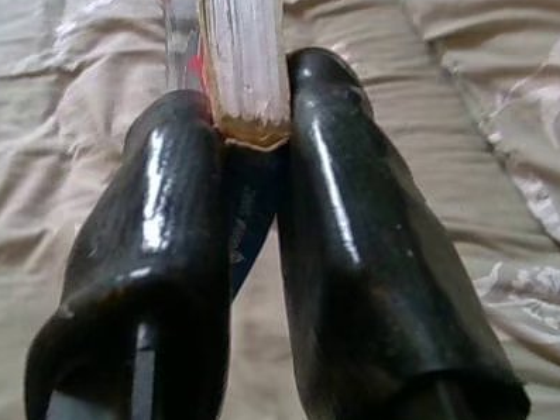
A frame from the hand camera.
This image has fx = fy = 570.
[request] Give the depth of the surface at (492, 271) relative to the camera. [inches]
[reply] I'd estimate 18.1 inches.
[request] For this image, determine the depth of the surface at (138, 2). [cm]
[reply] Approximately 69.1 centimetres.
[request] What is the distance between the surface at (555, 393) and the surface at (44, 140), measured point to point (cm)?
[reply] The distance is about 48.3 centimetres.
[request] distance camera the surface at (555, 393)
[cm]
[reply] Depth: 40.1 centimetres.
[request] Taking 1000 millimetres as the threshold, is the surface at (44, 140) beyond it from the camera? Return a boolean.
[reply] False
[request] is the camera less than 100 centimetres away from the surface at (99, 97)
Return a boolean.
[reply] True
